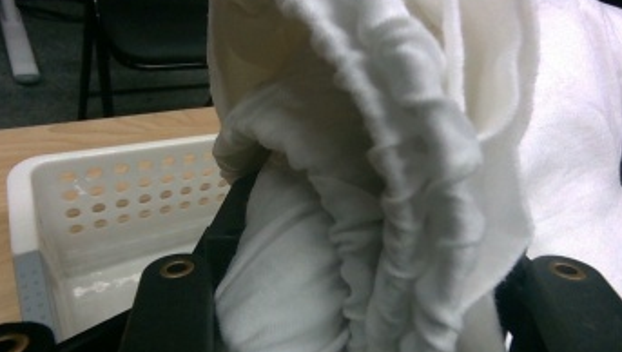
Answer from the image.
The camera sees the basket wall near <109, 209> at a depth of 26.7 cm.
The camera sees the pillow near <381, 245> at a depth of 6.6 cm.
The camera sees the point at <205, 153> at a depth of 28.4 cm.
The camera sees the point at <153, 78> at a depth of 143.0 cm.
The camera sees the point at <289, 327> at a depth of 6.6 cm.
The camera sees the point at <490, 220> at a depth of 6.3 cm.
